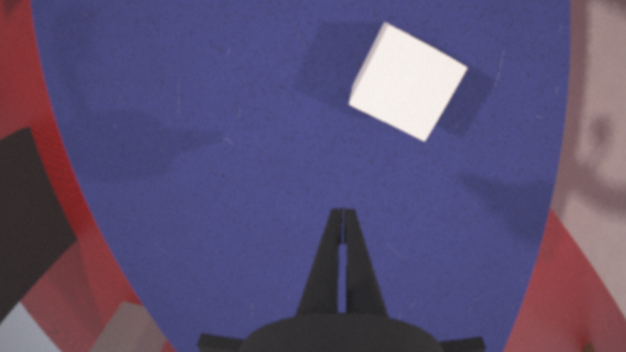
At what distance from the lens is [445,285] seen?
34.3cm

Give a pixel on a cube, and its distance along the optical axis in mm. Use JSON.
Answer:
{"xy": [405, 81], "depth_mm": 193}

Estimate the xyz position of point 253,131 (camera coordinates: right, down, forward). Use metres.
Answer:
(-0.053, -0.038, 0.288)

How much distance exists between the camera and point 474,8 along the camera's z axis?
0.208 metres

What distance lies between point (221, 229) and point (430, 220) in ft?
0.712

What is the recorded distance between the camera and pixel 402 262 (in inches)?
13.16

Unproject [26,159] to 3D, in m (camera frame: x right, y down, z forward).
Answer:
(-1.707, -0.049, 1.461)

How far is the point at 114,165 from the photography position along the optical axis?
33.7 centimetres

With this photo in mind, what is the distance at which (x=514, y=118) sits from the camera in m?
0.243

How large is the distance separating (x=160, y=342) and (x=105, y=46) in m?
2.305

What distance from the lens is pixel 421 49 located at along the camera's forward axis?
18.2cm

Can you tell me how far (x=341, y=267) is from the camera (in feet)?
1.144

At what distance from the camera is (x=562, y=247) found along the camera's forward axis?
130.2 cm
